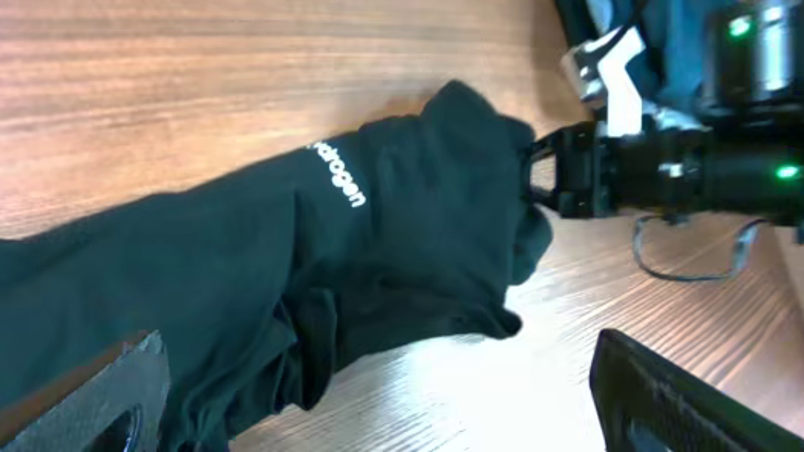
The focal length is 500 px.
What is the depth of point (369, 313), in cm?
31.9
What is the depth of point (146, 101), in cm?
28.8
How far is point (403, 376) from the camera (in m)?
0.339
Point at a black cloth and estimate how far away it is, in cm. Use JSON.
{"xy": [343, 253], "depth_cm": 30.8}
